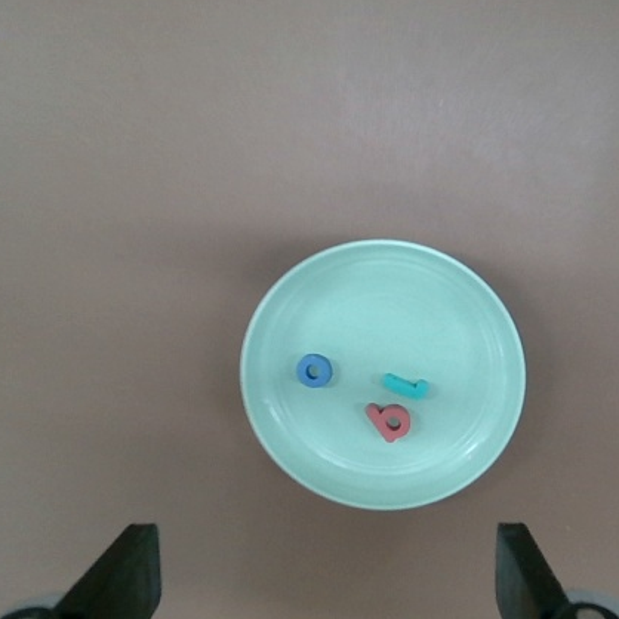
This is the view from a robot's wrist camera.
### vertical offset, wrist-cam image, gripper line to the green plate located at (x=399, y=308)
Report lengths in inches. Round it. Leave out the unit. Use signs: + is up.
2

### If I'm looking through this camera, how far away is the green plate (inches)? Round it. Leave out the unit.
16

### Should the TCP slide left or right to align with the green plate?
right

